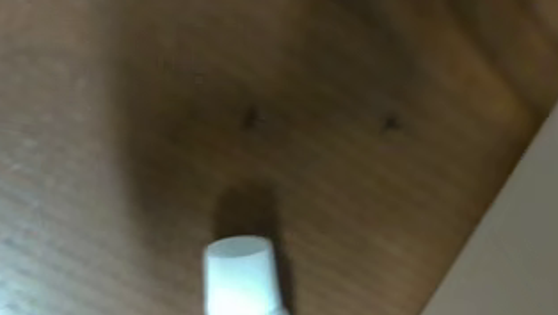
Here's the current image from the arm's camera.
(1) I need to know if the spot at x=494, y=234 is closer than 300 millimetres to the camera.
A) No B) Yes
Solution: B
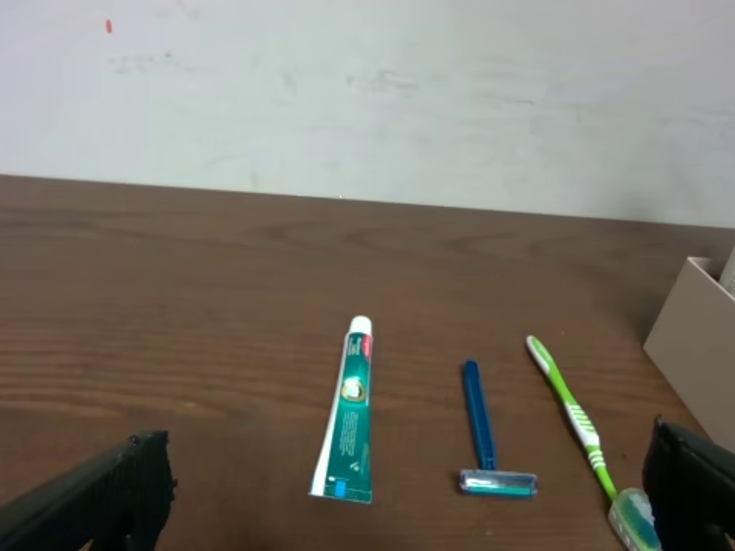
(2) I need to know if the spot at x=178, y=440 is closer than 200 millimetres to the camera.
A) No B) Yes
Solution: A
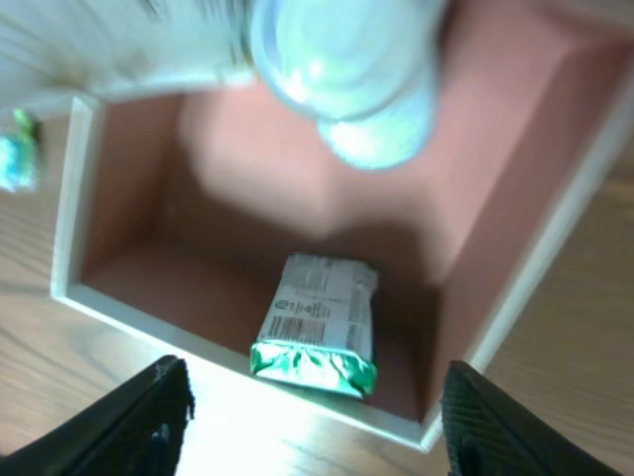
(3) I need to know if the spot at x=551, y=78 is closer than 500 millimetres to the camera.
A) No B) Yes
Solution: B
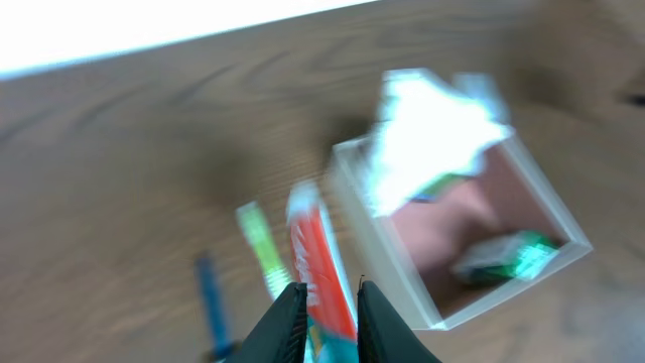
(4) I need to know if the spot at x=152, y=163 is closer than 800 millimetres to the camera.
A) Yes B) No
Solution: A
